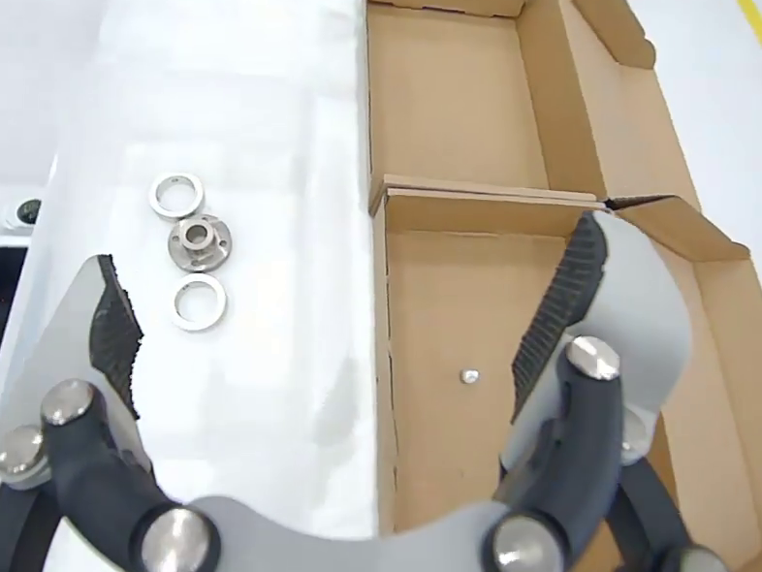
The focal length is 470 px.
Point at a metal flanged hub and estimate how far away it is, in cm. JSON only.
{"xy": [201, 242], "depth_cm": 42.0}
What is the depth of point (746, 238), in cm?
140.2
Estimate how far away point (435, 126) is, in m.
0.520
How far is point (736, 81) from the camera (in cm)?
168.7
